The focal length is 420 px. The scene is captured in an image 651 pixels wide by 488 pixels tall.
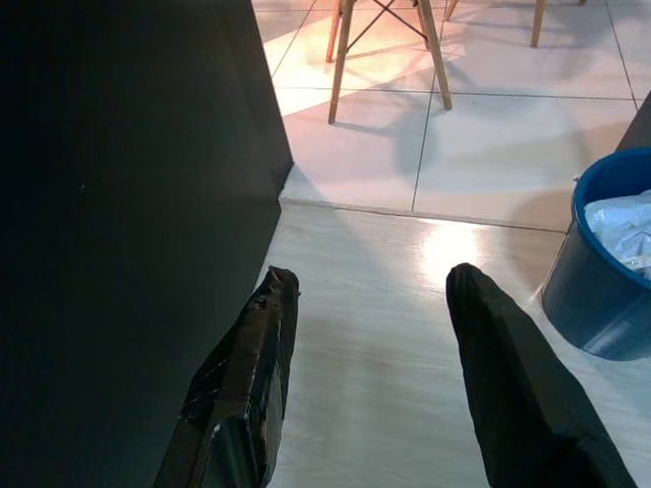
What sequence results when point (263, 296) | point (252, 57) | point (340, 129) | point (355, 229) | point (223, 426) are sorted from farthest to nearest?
1. point (340, 129)
2. point (355, 229)
3. point (252, 57)
4. point (263, 296)
5. point (223, 426)

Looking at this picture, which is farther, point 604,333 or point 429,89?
point 429,89

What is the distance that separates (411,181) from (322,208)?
234 millimetres

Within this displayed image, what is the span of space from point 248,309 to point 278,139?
0.958 meters

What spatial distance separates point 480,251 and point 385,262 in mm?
208

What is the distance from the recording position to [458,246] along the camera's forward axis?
92.1 centimetres

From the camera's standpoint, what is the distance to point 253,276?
3.015 feet

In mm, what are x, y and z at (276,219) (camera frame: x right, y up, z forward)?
(-125, 65, 1025)

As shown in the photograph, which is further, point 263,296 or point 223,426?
point 263,296

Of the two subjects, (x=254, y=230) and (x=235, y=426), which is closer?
(x=235, y=426)

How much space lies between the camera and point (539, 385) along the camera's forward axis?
66 mm

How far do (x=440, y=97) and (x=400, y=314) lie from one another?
725 mm

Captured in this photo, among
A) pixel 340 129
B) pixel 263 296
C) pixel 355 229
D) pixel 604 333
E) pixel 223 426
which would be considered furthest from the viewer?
pixel 340 129

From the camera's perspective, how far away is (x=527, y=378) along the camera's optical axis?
0.067 meters

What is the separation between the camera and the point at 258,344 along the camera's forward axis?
0.238ft

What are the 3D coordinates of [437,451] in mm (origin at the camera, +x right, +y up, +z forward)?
(183, -340, 689)

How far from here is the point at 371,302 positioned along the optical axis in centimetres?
87.1

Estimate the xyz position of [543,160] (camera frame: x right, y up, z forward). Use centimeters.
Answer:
(54.1, 21.5, 103.9)

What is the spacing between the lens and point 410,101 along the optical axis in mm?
1243

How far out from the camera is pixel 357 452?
2.313 ft

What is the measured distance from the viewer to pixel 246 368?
6.8 cm

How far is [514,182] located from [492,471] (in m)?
1.041
